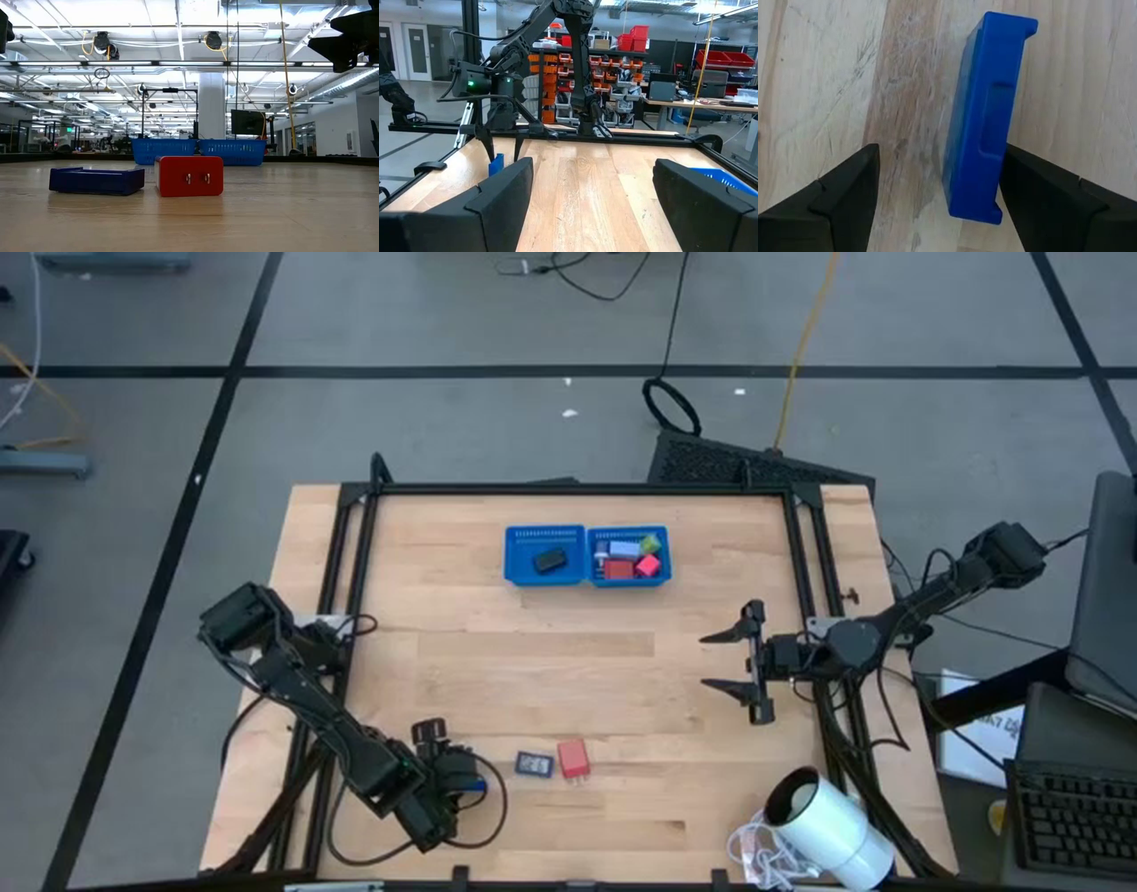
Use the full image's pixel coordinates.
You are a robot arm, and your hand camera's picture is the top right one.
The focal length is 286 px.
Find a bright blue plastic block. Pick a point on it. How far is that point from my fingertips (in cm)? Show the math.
Where the fingertips would meet: pixel (936, 153), depth ≈ 11.0 cm
Bright blue plastic block: pixel (987, 118), depth ≈ 8.9 cm
Forward = object depth - fingertip depth = 8.9 - 11.0 = -2.1 cm
Right of the fingertips ≈ 1.4 cm
Down from the fingertips ≈ -1.4 cm
Straight-line distance = √(forward² + right² + down²) = √((-2.1)² + 1.4² + (-1.4)²) = 2.9 cm
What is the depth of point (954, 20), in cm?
12.0
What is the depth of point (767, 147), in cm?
12.7
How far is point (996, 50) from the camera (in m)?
0.087
